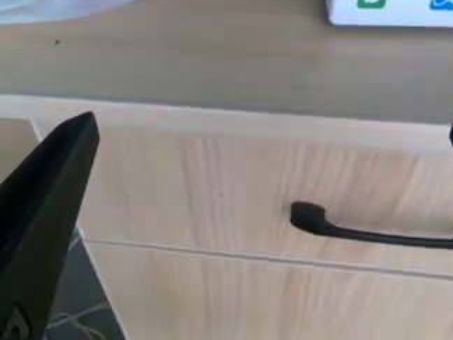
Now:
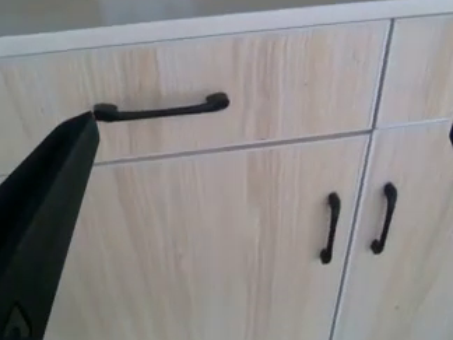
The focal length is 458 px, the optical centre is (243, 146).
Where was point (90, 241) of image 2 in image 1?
[228, 320]
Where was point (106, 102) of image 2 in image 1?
[313, 203]
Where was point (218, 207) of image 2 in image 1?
[403, 324]
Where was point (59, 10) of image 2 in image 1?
[277, 61]
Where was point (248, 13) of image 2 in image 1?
out of view
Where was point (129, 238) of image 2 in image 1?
[275, 327]
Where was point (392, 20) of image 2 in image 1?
out of view
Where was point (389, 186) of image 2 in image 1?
out of view
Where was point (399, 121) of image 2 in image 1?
out of view
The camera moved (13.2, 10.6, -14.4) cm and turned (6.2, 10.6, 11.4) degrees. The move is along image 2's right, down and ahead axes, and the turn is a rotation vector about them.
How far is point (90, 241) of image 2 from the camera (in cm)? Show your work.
Same point in image 1: (228, 320)
Lens distortion: small
With the camera's turn undone = (228, 320) rotated by (-6.2, -10.6, -11.4) degrees = (182, 391)
Parallax in y = 391 - 241 = 150 px
Pixels from centre = 391 - 146 = 245 px
Depth = (focal length × move down - pixels from centre × move ahead) / parallax = (458 × 10.6 - 245 × (-14.4)) / 150 = (4854.8 - (-3528)) / 150 = 8382.8 / 150 = 55.9 cm
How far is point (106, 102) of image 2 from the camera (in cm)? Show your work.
Same point in image 1: (313, 203)
Lens distortion: small
With the camera's turn undone = (313, 203) rotated by (-6.2, -10.6, -11.4) degrees = (244, 246)
Parallax in y = 246 - 102 = 144 px
Pixels from centre = 246 - 146 = 100 px
Depth = (focal length × move down - pixels from centre × move ahead) / parallax = (458 × 10.6 - 100 × (-14.4)) / 144 = (4854.8 - (-1440)) / 144 = 6294.8 / 144 = 43.7 cm
